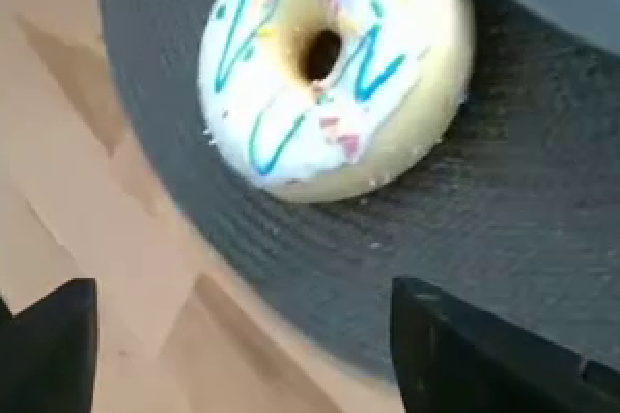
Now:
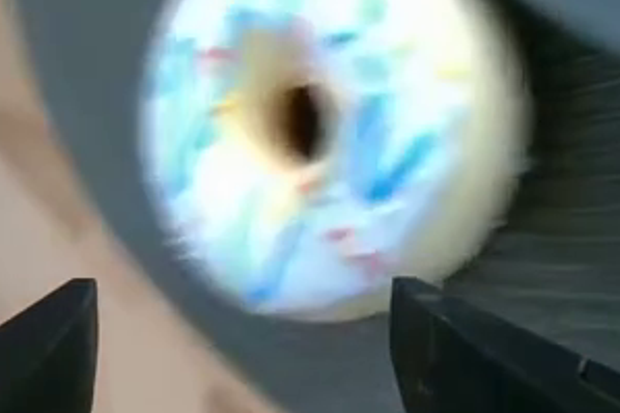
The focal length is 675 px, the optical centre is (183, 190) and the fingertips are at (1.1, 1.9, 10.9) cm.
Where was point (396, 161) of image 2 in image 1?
[379, 73]
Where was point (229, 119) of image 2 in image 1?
[266, 41]
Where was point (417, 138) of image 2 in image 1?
[396, 57]
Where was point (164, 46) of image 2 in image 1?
out of view
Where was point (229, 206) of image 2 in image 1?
[252, 103]
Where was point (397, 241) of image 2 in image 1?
[370, 129]
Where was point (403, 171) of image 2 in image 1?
[382, 80]
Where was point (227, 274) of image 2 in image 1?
[240, 153]
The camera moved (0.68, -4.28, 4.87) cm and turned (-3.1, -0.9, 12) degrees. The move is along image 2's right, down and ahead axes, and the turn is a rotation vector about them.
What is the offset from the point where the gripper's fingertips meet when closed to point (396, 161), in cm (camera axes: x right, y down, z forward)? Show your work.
Same point in image 1: (379, 73)
Lens distortion: small
Without the rotation = (379, 73) rotated by (3.1, 0.9, -12) degrees = (360, -6)
Shift in y = -6 - 161 = -167 px
Pixels from centre = -6 - 190 = -196 px
Depth = (focal length · move down - pixels from centre · move ahead) / shift = (675 · (-4.28) - (-196) · 4.87) / (-167) = (-2889 - (-954.52)) / (-167) = -1934.48 / (-167) = 11.6 cm
Right of the camera = (x - centre x) · depth / focal length = (396 - 183) · 11.6 / 675 = 3.7 cm
Down from the camera = (y - centre y) · depth / focal length = (161 - 190) · 11.6 / 675 = -0.5 cm
From the fingertips = (right, down, depth) - fingertips = (3.7, -0.5, 11.6) - (1.1, 1.9, 10.9) = (2.6, -2.4, 0.7) cm
If I closed now, would that point be between the fingertips? no
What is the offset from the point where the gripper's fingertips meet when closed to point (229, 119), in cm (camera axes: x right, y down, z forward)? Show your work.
Same point in image 1: (266, 41)
Lens distortion: small
Without the rotation = (266, 41) rotated by (3.1, 0.9, -12) degrees = (241, -13)
Shift in y = -13 - 119 = -132 px
Pixels from centre = -13 - 190 = -203 px
Depth = (focal length · move down - pixels from centre · move ahead) / shift = (675 · (-4.28) - (-203) · 4.87) / (-132) = (-2889 - (-988.61)) / (-132) = -1900.39 / (-132) = 14.4 cm
Right of the camera = (x - centre x) · depth / focal length = (229 - 183) · 14.4 / 675 = 1.0 cm
Down from the camera = (y - centre y) · depth / focal length = (119 - 190) · 14.4 / 675 = -1.5 cm
From the fingertips = (right, down, depth) - fingertips = (1.0, -1.5, 14.4) - (1.1, 1.9, 10.9) = (-0.1, -3.4, 3.5) cm
If I closed now, would that point be between the fingertips? no
